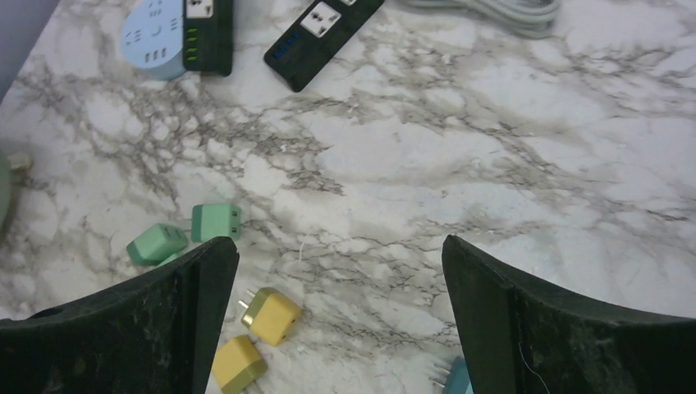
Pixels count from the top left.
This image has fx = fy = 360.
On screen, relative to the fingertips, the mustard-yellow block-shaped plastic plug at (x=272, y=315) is lower.
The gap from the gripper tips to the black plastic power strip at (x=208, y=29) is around 37.5 cm.
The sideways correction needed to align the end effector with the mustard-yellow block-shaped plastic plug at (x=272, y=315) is 7.0 cm left.
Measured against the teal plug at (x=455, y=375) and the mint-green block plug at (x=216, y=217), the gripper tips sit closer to the teal plug.
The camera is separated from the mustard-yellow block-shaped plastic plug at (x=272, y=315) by 34.4 cm.
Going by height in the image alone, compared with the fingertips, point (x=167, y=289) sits lower.
